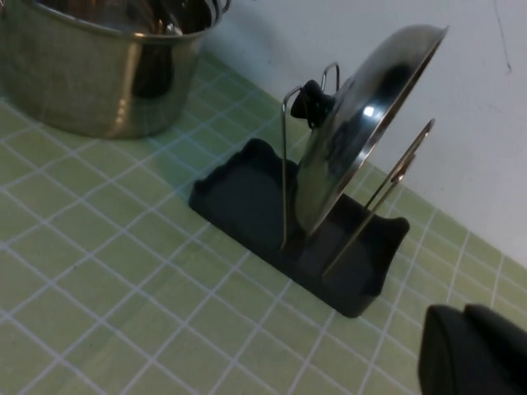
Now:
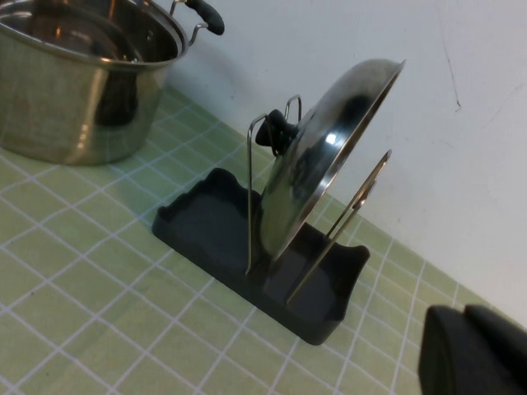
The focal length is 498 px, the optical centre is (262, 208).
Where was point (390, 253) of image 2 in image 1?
[432, 223]
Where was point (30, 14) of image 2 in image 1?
out of view
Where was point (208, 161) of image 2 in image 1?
[245, 131]
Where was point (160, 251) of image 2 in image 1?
[196, 224]
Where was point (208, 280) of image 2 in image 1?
[244, 253]
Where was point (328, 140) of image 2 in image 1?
[365, 113]
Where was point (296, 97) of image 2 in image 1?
[334, 65]
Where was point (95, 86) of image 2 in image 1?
[129, 60]
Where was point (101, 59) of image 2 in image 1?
[135, 34]
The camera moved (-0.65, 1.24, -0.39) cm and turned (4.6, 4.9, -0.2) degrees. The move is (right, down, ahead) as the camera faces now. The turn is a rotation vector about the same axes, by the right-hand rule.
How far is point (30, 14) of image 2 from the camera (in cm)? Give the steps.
In image 1: out of view, so can't triangulate
Depth: about 58.4 cm
